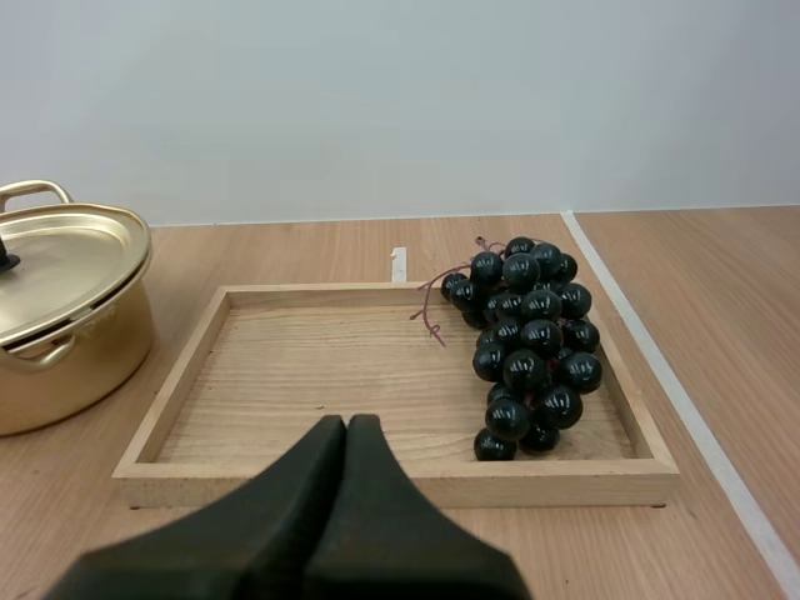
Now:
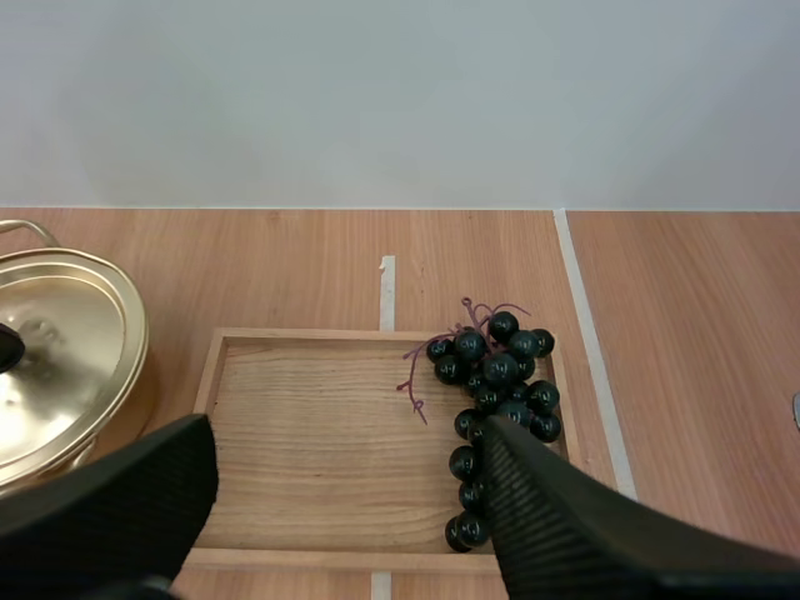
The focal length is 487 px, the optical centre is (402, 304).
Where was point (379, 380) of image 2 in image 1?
[391, 328]
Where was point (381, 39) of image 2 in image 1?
[388, 32]
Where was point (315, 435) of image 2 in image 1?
[318, 374]
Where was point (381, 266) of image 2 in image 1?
[392, 254]
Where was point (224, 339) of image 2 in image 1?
[227, 295]
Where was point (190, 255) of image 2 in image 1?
[203, 254]
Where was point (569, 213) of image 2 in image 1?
[576, 214]
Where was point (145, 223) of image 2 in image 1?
[163, 235]
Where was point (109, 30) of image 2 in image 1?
[158, 35]
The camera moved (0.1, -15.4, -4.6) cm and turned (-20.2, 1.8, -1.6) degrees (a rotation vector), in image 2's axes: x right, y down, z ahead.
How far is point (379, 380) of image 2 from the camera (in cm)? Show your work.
Same point in image 1: (391, 328)
Lens distortion: small
Without the rotation = (391, 328) rotated by (20.2, -1.8, 1.6) degrees = (376, 151)
Shift in y = 151 − 380 = -229 px
Pixels from centre = 151 − 304 = -153 px
Depth = (focal length × move down − pixels from centre × move ahead) / shift = (487 × (-15.4) − (-153) × (-4.6)) / (-229) = (-7499.8 − 703.8) / (-229) = -8203.6 / (-229) = 35.8 cm
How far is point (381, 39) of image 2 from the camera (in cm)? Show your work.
Same point in image 1: (388, 32)
Lens distortion: small
Without the rotation = (388, 32) rotated by (20.2, -1.8, 1.6) degrees = (378, -265)
Shift in y = -265 − 39 = -304 px
Pixels from centre = -265 − 304 = -569 px
Depth = (focal length × move down − pixels from centre × move ahead) / shift = (487 × (-15.4) − (-569) × (-4.6)) / (-304) = (-7499.8 − 2617.4) / (-304) = -10117.2 / (-304) = 33.3 cm
